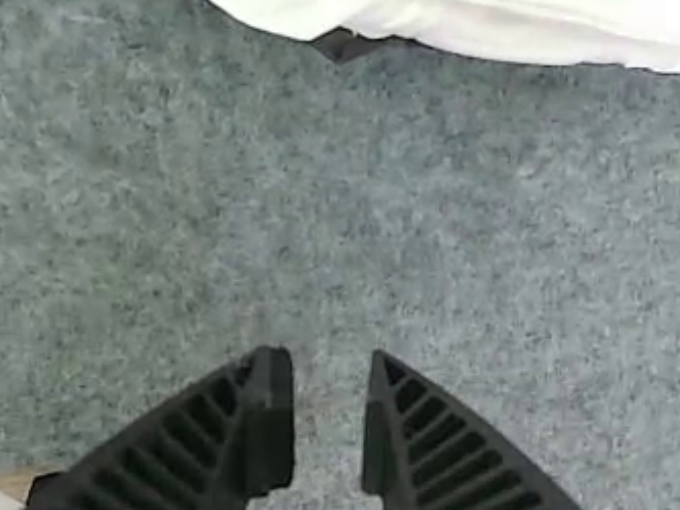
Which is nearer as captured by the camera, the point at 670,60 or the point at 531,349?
the point at 670,60

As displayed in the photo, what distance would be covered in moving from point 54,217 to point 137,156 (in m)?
0.026

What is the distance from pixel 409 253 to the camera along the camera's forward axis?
251 mm

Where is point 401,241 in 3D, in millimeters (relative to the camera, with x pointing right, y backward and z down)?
(17, -250, -4)

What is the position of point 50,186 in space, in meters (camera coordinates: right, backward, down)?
(-0.073, -0.233, -0.017)

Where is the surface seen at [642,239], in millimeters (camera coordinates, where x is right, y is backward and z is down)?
(86, -260, -4)

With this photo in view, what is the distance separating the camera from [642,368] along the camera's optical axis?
27.0 cm

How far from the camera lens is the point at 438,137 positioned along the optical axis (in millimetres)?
244

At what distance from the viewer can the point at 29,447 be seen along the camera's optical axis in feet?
0.812

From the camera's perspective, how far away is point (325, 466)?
0.860ft

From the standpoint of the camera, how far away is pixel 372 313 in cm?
25.3

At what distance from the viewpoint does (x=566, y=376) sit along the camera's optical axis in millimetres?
267

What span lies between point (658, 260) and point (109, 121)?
15.6 cm

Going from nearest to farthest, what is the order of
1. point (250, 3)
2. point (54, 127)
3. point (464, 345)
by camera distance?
point (250, 3)
point (54, 127)
point (464, 345)

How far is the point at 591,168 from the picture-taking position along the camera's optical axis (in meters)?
0.253

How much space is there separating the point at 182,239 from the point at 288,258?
0.093 ft

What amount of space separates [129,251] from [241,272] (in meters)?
0.029

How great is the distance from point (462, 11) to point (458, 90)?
0.067 m

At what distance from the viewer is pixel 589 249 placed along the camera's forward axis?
258mm

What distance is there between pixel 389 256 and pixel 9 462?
115 mm

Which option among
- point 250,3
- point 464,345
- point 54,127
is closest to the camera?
point 250,3

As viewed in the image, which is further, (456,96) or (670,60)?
(456,96)

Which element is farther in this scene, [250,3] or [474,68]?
[474,68]
